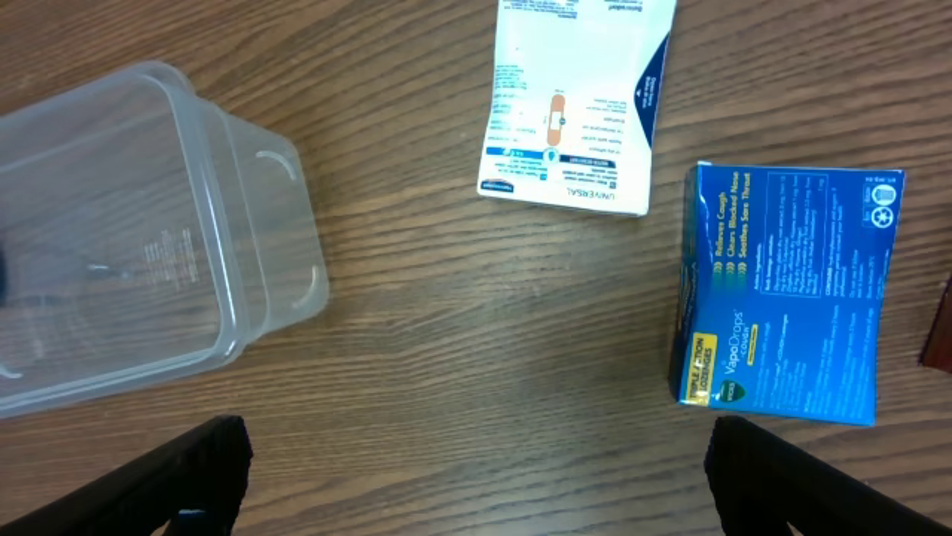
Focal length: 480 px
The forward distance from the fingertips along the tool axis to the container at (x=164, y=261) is 22.2 centimetres.
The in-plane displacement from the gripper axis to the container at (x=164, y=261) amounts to 20.9 centimetres left and 6.0 centimetres down.
